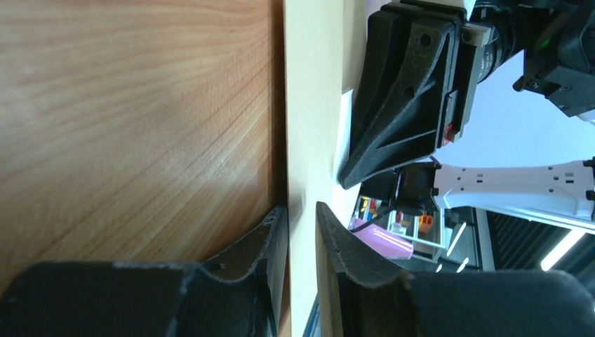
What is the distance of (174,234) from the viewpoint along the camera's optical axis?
0.072 meters

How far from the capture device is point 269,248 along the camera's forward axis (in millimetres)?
93

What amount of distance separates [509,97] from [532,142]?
14.3cm

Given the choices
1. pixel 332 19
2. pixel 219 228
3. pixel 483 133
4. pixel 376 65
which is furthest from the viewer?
pixel 483 133

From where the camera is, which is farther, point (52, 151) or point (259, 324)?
point (259, 324)

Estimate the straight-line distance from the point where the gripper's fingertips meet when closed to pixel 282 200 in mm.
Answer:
10

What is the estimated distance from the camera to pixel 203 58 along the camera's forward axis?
68mm

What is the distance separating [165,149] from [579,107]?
12.16 inches

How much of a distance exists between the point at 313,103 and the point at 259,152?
49 mm

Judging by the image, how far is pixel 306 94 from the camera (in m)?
0.134

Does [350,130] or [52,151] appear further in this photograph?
[350,130]

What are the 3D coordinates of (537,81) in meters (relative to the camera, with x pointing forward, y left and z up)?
(0.238, -0.187, 0.071)

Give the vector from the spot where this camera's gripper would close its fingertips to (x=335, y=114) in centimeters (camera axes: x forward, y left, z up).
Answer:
(3.7, -2.1, 5.3)

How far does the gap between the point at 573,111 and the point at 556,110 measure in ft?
1.869

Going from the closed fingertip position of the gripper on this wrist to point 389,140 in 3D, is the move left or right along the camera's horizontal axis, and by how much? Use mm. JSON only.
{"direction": "right", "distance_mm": 64}

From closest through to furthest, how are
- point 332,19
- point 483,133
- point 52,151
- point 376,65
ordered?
1. point 52,151
2. point 332,19
3. point 376,65
4. point 483,133

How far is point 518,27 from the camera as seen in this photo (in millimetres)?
221

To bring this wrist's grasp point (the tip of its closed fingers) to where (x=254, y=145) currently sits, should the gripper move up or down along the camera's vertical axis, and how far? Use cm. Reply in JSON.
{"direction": "up", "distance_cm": 2.6}

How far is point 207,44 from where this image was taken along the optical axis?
6.8 centimetres

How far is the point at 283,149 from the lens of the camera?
135 mm

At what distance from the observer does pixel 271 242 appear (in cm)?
9.7

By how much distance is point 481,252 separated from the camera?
4.322 metres

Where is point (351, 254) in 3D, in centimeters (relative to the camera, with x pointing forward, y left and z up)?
(8.4, -1.4, -2.3)

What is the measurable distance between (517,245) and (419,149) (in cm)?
449.7

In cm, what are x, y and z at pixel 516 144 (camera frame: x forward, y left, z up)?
(75.8, -53.8, 6.8)

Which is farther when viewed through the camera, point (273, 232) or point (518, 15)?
point (518, 15)

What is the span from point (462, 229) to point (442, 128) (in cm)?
531.2
